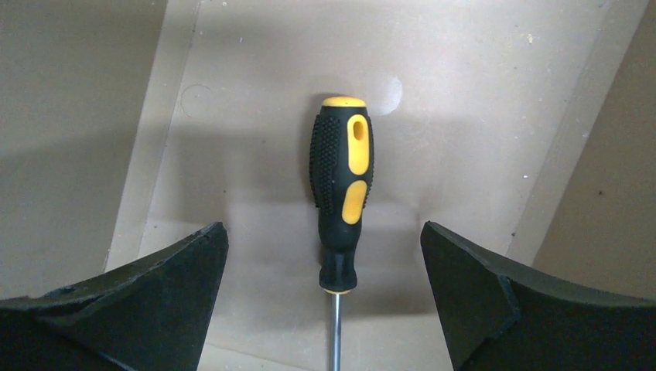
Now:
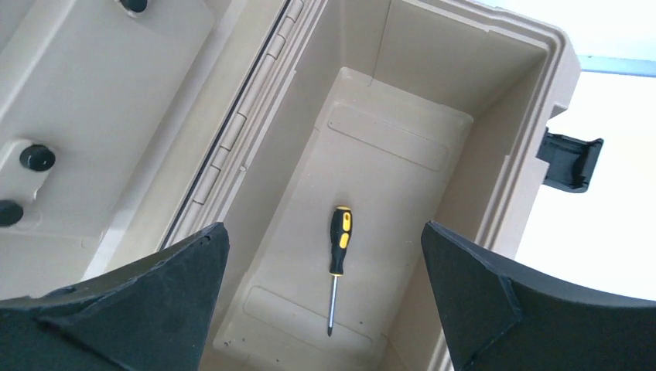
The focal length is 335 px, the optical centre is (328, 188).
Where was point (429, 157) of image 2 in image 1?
out of view
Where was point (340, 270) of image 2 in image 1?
[350, 281]
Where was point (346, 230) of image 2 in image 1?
[358, 173]
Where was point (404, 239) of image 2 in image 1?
[512, 174]
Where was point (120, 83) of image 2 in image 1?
out of view
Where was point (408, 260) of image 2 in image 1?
[517, 226]
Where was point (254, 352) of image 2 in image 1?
out of view
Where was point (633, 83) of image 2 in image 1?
out of view
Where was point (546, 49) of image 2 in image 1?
out of view
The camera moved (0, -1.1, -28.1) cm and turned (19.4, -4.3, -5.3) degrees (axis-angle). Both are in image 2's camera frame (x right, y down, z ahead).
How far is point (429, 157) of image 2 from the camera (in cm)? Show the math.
In image 1: out of view, so can't triangulate
Estimated depth ~ 44.1 cm
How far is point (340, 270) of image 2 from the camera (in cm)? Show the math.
In image 1: (350, 281)
Lens distortion: small
Without the rotation = (350, 281) rotated by (-19.4, 4.3, 5.3) degrees = (366, 427)
Parallax in y = 427 - 270 = 157 px
Pixels from centre = 427 - 188 = 239 px
Depth = (focal length * move down - pixels from centre * move ahead) / parallax = (335 * (-1.1) - 239 * (-28.1)) / 157 = (-368.5 - (-6715.9)) / 157 = 6347.4 / 157 = 40.4 cm
